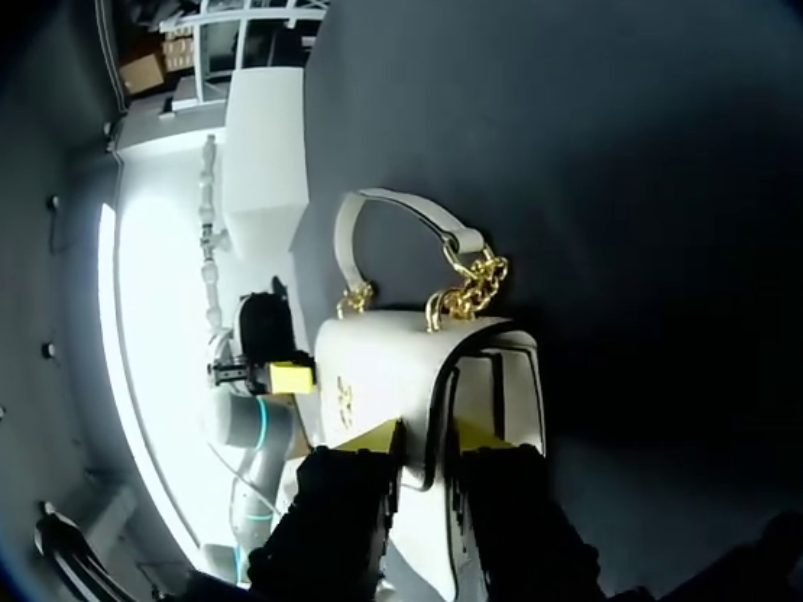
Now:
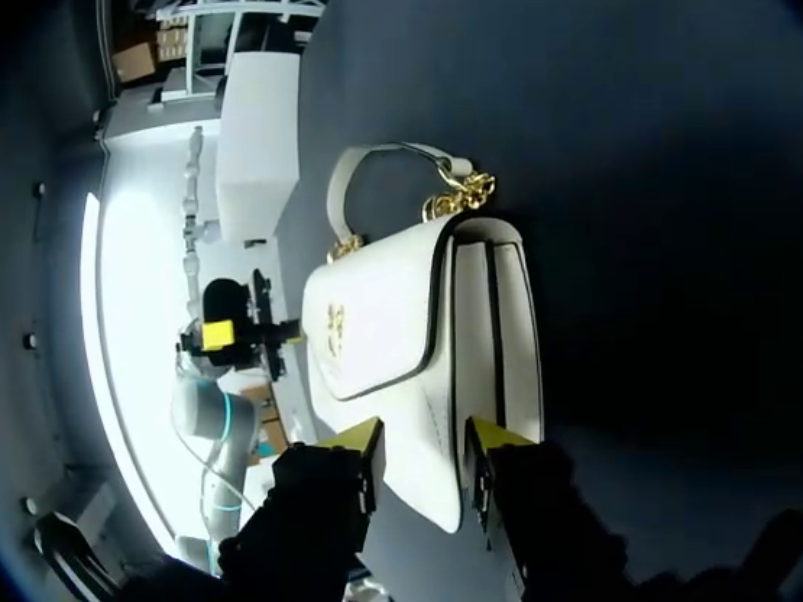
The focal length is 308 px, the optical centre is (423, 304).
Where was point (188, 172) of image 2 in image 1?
[203, 181]
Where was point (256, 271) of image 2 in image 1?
[275, 278]
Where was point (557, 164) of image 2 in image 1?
[582, 254]
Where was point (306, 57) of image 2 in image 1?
[309, 72]
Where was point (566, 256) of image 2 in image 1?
[583, 361]
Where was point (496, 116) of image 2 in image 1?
[512, 179]
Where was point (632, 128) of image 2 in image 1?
[678, 224]
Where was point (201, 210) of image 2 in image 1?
[218, 219]
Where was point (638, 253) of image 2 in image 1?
[660, 376]
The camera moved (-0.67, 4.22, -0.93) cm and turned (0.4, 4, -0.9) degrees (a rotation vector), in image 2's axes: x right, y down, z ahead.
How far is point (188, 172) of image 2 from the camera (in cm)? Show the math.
Match in image 1: (203, 181)
Lens distortion: too large to triangulate
Depth ≈ 157.9 cm
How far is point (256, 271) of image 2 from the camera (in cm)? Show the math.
Match in image 1: (275, 278)
Lens distortion: too large to triangulate
Depth ≈ 166.3 cm
